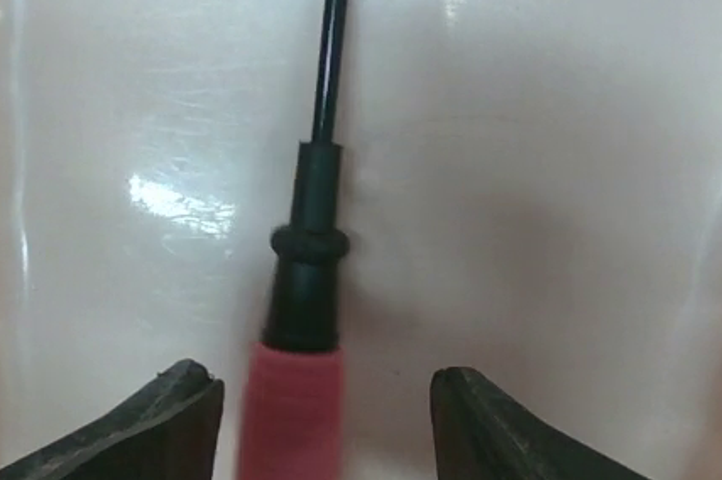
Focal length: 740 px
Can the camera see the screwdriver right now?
Yep
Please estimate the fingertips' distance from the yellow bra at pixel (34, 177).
I don't see the yellow bra anywhere in the frame.
